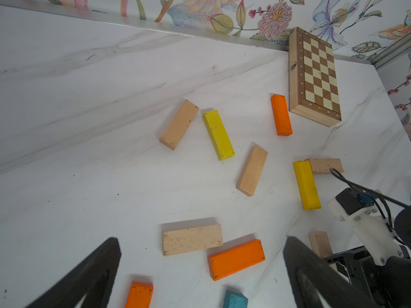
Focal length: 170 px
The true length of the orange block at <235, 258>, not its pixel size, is 8.9 cm.
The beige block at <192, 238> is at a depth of 25.1 cm.
